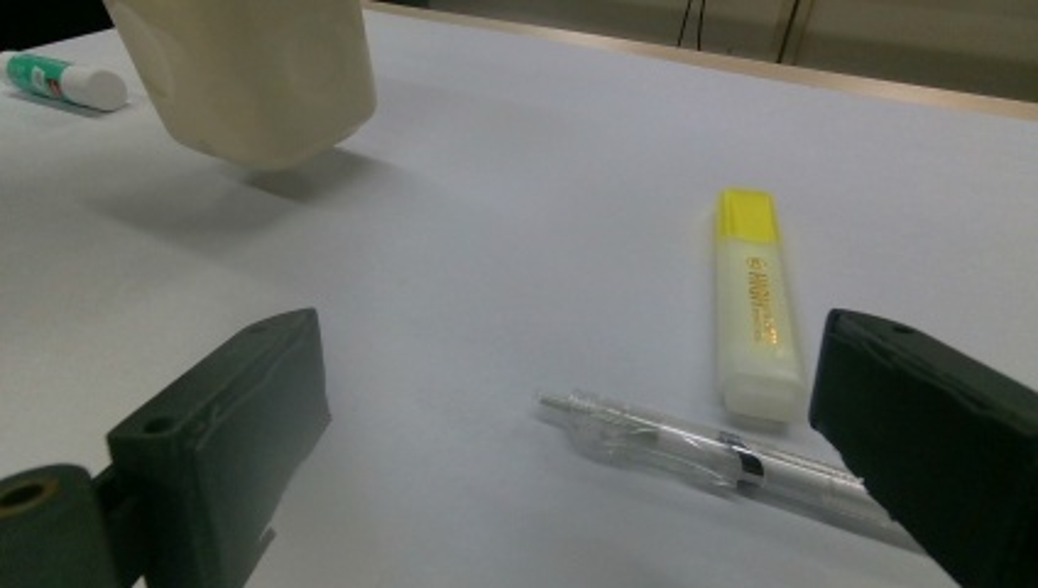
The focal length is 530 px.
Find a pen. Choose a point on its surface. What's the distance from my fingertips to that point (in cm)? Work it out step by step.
Where the fingertips would meet: at (560, 324), depth: about 11.2 cm
Pen: at (618, 432), depth: about 15.2 cm
Ahead = object depth - fingertip depth = 15.2 - 11.2 = 4.0 cm
Right of the fingertips: about 2.0 cm
Down from the fingertips: about 3.3 cm
Straight-line distance = sqrt(ahead^2 + right^2 + down^2) = sqrt(4.0^2 + 2.0^2 + 3.3^2) = 5.6 cm
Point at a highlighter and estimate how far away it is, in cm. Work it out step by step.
Pixel: (762, 385)
Edge pixels: (718, 311), (786, 300)
Span in pixels = sqrt((786 - 718)^2 + (311 - 300)^2) = 69 px
True span: about 2.2 cm
Distance = focal length * true span / span in pixels = 530 * 2.2 / 69 = 16.9 cm
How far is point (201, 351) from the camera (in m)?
0.187
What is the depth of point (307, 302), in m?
0.205
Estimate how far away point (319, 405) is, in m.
0.084
